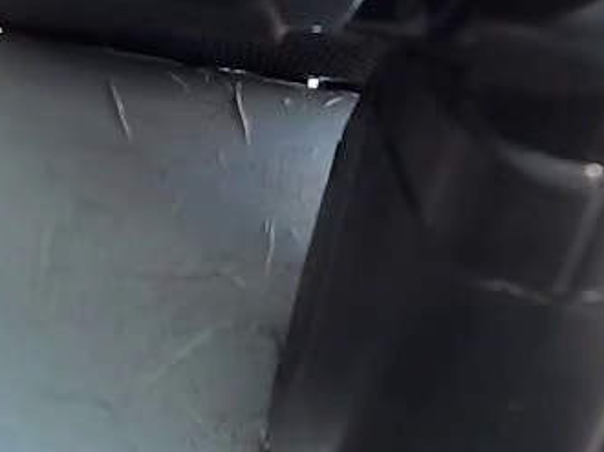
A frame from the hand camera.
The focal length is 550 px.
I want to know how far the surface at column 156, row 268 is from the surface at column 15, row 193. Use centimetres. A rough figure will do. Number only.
2
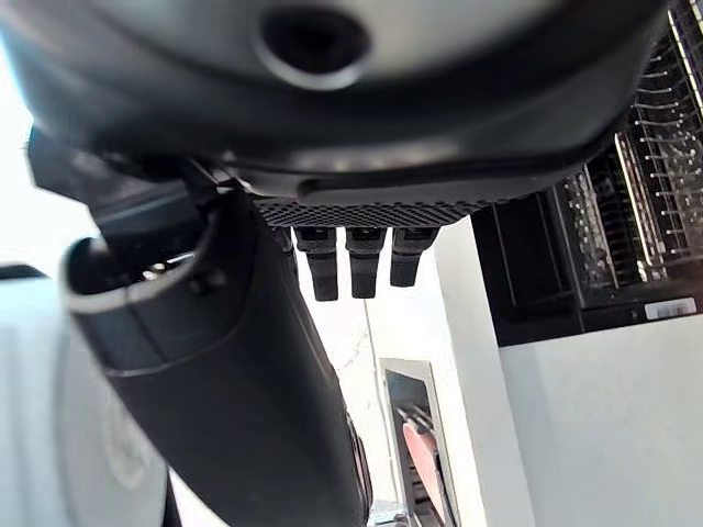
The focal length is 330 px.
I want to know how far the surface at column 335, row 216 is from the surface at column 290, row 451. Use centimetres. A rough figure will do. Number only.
6
